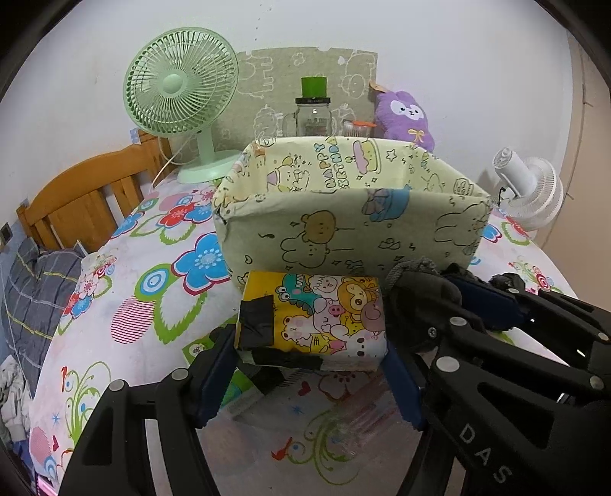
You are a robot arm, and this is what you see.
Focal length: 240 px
If the camera's view of one object were obstructed by the other after lining them up, which would be doing the obstructing, the cartoon tissue pack seen at 296,321 or the green desk fan seen at 164,94? the cartoon tissue pack
If the camera were pointing due south, would the green desk fan seen at 164,94 be west or east of the cartoon tissue pack seen at 296,321? east
With x increasing to the right across the image, is the x-coordinate of the cartoon tissue pack seen at 296,321 greater than that of the green desk fan seen at 164,94? yes
To focus on the cartoon tissue pack seen at 296,321 instead of the green desk fan seen at 164,94, should a photographer set the lens farther or nearer? nearer
